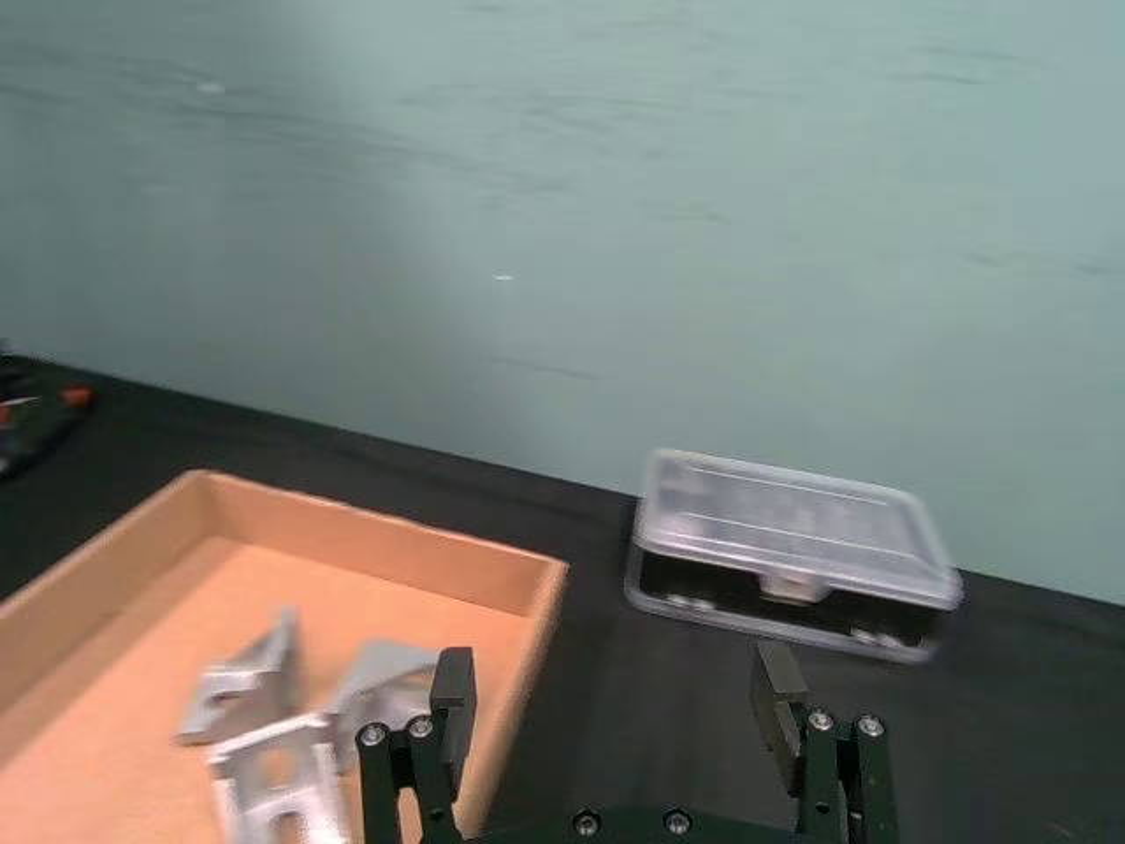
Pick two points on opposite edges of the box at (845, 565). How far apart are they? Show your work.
True span ≈ 16.1 cm
Endpoints: (636, 525), (960, 587)
Span in pixels = √((960 - 636)² + (587 - 525)²) = 330 px
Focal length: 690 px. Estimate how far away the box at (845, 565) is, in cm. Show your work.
Depth = focal length × true span / span in pixels = 690 × 16.1 / 330 = 33.7 cm
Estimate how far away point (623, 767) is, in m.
0.285
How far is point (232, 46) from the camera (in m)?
0.660
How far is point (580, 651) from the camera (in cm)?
33.8
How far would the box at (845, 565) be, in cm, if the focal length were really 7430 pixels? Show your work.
Depth = focal length × true span / span in pixels = 7430 × 16.1 / 330 = 362.5 cm
